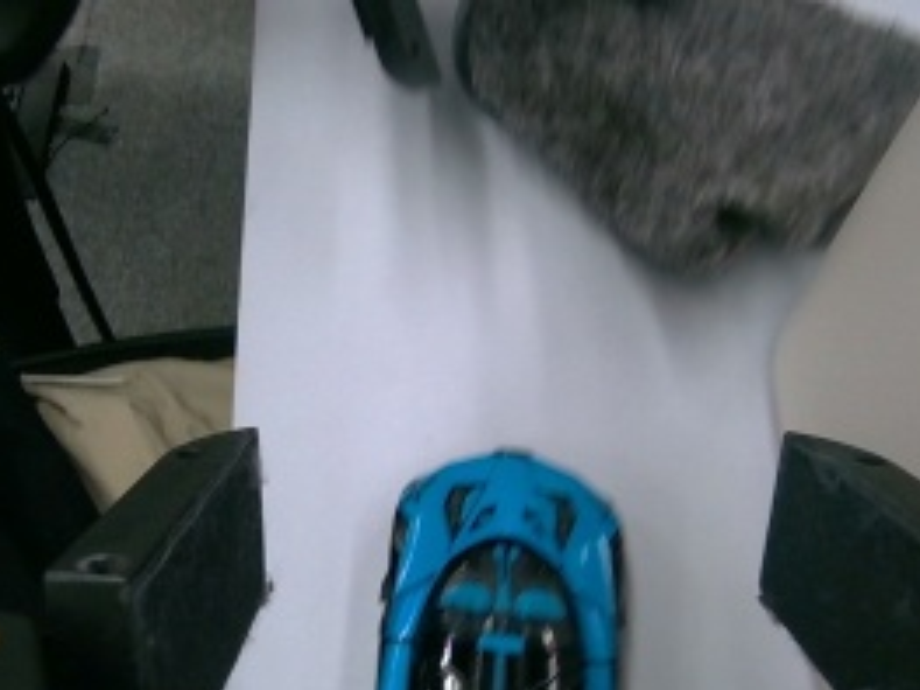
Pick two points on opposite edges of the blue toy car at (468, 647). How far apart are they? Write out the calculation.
Physical size ≈ 6.4 cm
Edge pixels: (377, 643), (618, 654)
Size in the image = √((618 − 377)² + (654 − 643)²) = 241 px
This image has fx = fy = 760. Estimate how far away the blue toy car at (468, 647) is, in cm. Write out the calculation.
Distance = focal length × physical size / size in the image = 760 × 6.4 / 241 = 20.2 cm
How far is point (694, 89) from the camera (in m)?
0.24
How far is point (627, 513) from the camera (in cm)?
24.1
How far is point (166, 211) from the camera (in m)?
1.18
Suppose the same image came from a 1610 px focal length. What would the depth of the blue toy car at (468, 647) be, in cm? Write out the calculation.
Distance = focal length × physical size / size in the image = 1610 × 6.4 / 241 = 42.8 cm
